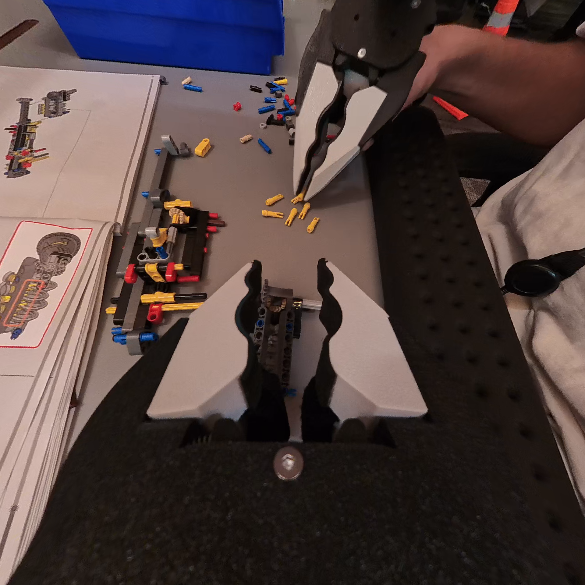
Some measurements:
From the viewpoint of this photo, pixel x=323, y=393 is 0.148 metres away.
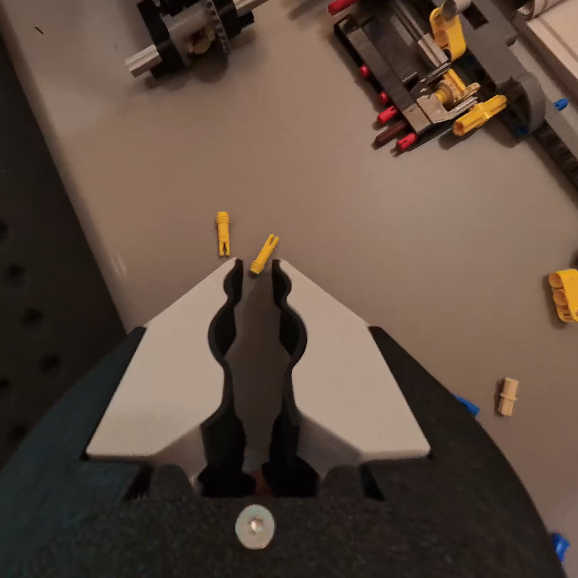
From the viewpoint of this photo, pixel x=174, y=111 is 0.166 metres away.
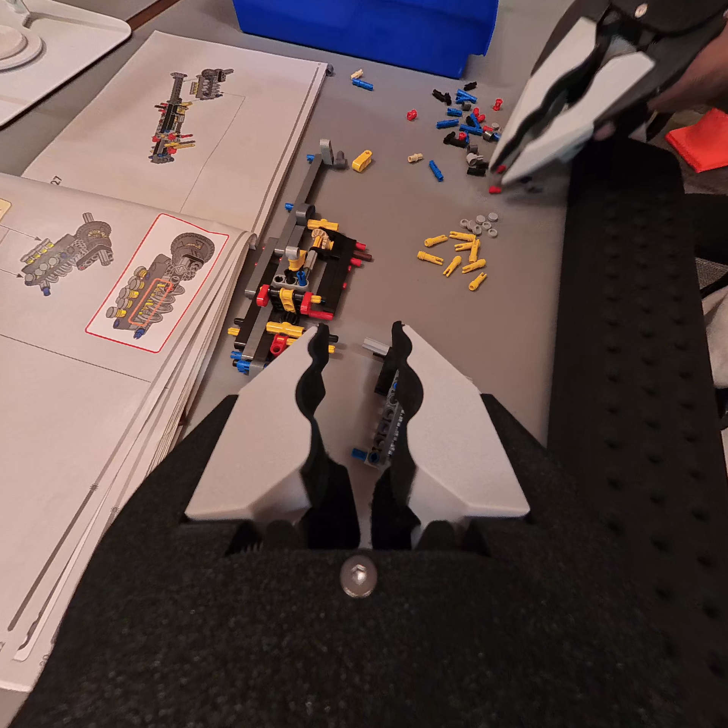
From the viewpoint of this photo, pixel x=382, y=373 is 0.184 metres away.
